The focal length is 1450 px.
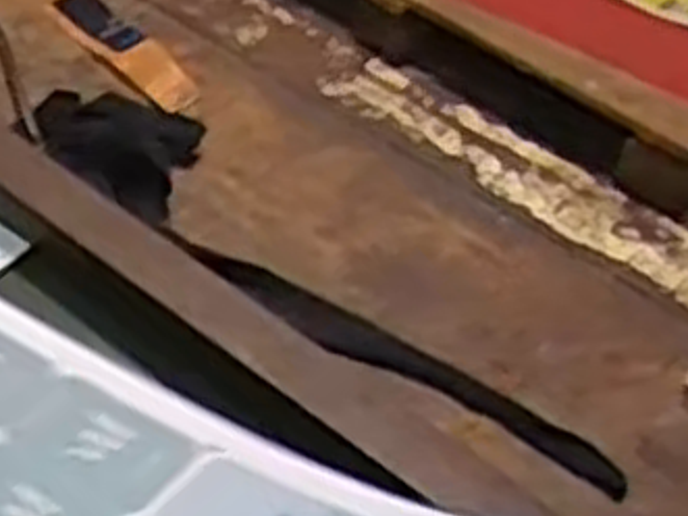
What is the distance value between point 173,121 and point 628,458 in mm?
339

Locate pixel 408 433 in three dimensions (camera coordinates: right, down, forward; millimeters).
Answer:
(30, 85, 708)

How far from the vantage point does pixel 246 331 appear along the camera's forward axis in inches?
29.42

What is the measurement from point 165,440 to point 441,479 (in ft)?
0.436

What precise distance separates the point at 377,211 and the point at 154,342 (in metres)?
0.175

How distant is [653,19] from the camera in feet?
7.131

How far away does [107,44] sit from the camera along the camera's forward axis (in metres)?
0.977

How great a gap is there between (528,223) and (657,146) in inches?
48.03

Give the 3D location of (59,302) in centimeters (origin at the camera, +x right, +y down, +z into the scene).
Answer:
(-16.2, 2.5, 81.2)

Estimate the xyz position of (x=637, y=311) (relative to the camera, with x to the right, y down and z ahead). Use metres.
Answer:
(0.161, 0.030, 0.826)

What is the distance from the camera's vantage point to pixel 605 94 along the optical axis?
2041 millimetres

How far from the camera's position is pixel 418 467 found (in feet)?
2.292

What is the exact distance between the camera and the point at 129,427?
697 millimetres

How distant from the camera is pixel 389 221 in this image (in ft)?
2.862

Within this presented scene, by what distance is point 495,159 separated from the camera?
36.08 inches

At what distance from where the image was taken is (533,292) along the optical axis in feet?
2.706

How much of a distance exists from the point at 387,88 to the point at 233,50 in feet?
0.350

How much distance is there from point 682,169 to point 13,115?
1.359 metres
